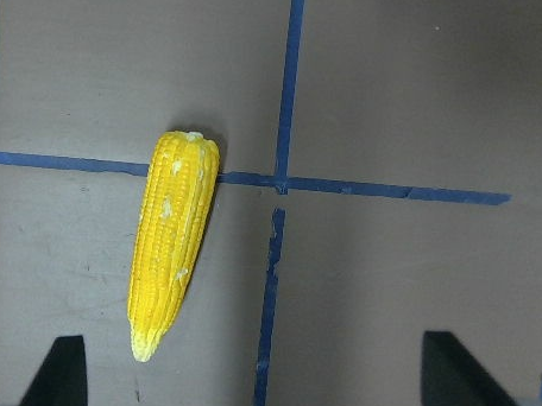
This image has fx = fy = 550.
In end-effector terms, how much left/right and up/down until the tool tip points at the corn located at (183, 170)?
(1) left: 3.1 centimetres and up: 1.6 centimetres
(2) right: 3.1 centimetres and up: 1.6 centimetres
1
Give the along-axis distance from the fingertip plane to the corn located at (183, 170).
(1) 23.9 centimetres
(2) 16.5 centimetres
1
